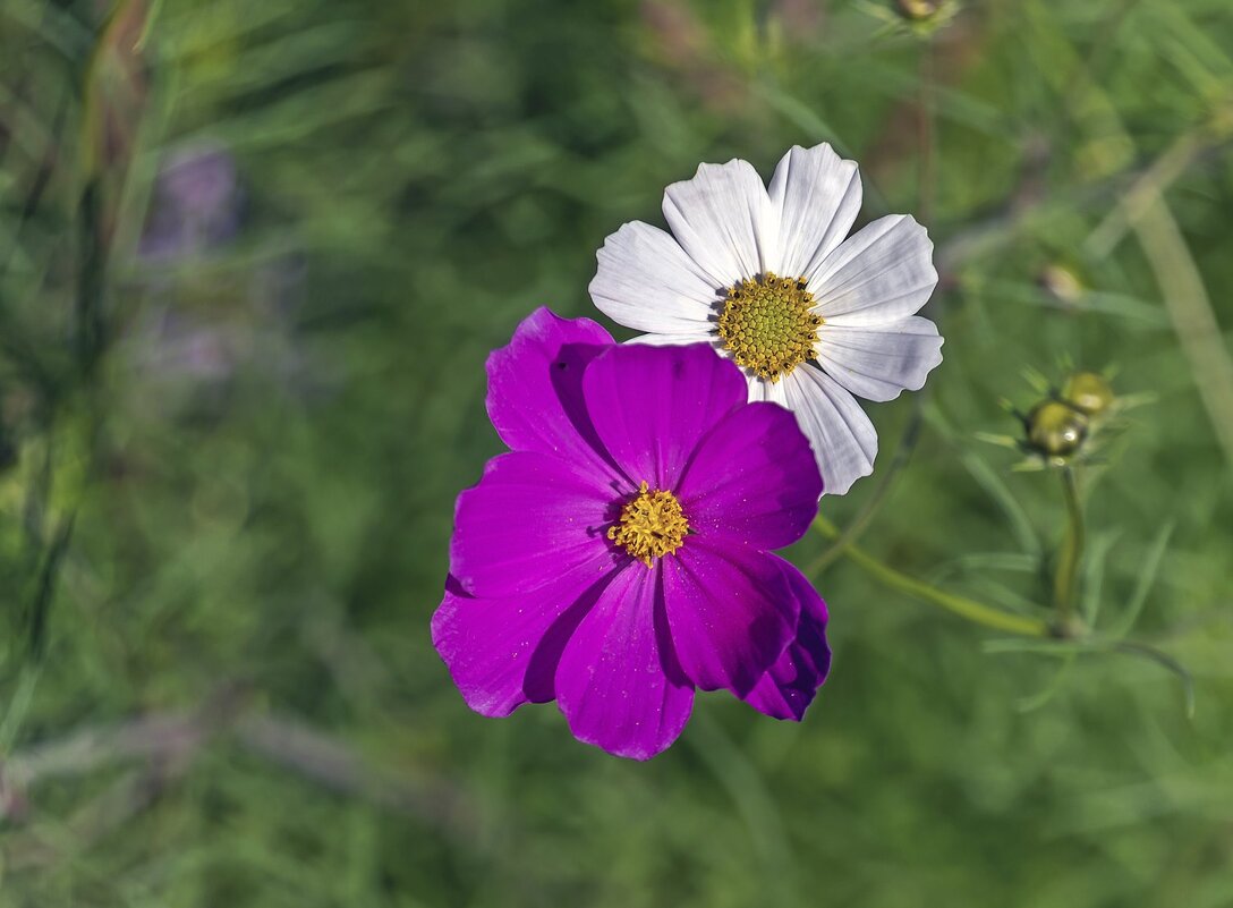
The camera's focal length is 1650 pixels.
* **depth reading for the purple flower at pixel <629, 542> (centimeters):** 28.2
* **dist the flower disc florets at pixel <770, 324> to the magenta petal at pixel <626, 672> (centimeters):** 6.3
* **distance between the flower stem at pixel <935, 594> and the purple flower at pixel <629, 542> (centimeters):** 5.3
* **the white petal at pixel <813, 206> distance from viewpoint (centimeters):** 27.3
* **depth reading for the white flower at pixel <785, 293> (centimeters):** 27.5
